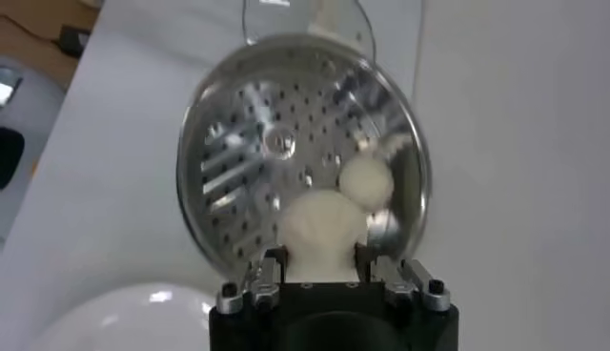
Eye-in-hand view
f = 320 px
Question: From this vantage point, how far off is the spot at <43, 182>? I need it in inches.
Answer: Roughly 16.4 in

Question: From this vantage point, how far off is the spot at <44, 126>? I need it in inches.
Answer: Roughly 33.0 in

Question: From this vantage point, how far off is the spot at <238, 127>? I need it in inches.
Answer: Roughly 15.0 in

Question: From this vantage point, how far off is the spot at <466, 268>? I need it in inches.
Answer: Roughly 23.4 in

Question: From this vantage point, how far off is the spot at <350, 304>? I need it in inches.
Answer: Roughly 5.8 in

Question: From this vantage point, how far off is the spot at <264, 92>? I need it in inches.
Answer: Roughly 15.9 in

